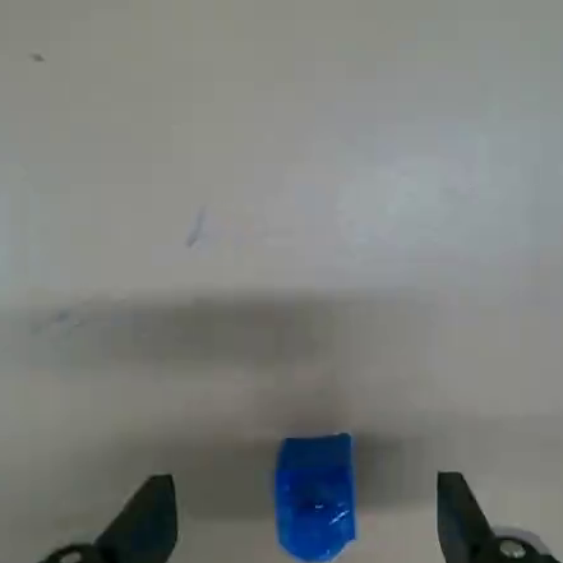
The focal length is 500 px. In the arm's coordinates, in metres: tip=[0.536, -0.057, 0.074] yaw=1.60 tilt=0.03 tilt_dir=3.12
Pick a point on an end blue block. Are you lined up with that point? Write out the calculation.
End blue block: pixel (314, 469)
Where the gripper would land: (318, 417)
Gap right in the image ≈ 0.000 m
Gap up in the image ≈ -0.010 m
Image right, in the arm's axes = (cos(yaw), sin(yaw)) = (cos(1.60), sin(1.60)) = (-0.029, 1.000)
Image up, in the arm's axes = (-sin(yaw), cos(yaw)) = (-1.000, -0.029)
Move = gap right * image right + gap up * image up = 0.000 * (-0.029, 1.000) + (-0.010) * (-1.000, -0.029) = (0.010, 0.000) m
Target = tip + move = (0.536, -0.057) + (0.010, 0.000) = (0.546, -0.057) m
Distance to move = sqrt(0.010^2 + 0.000^2) = 0.010 m
Lined up (within 0.02 m)? 0.010 < 0.02, so yes
